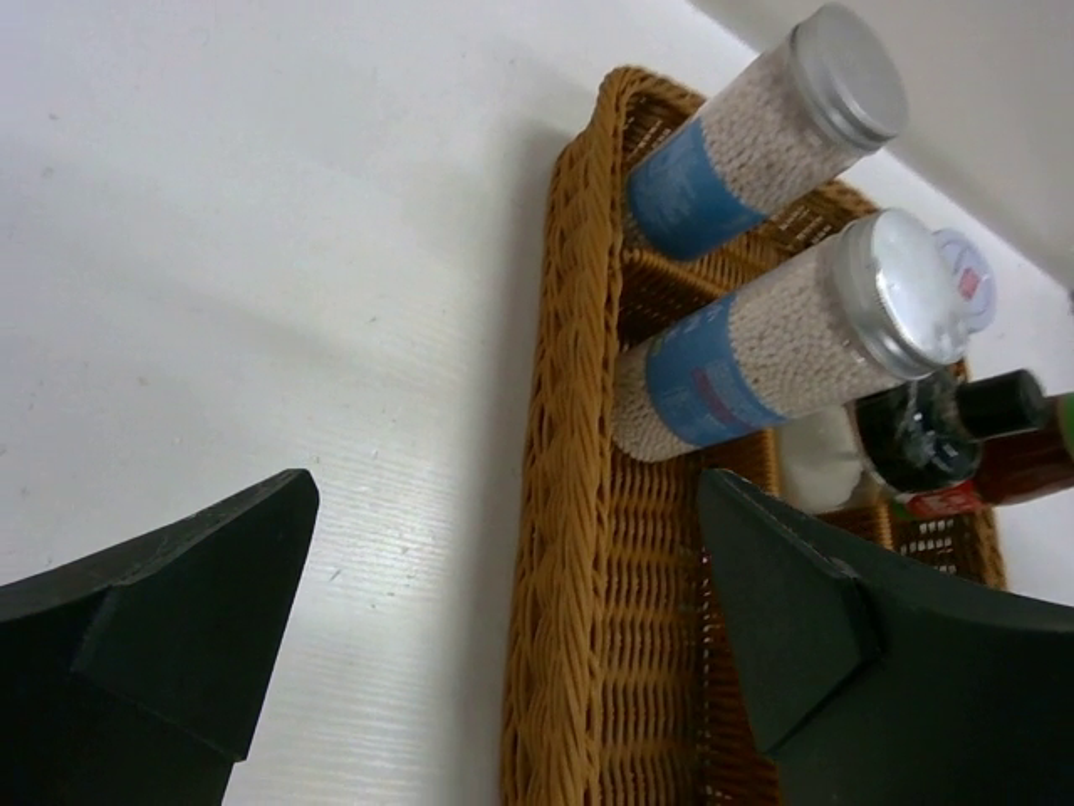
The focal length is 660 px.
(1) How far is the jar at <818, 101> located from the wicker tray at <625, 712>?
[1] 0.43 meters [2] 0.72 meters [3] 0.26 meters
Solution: 3
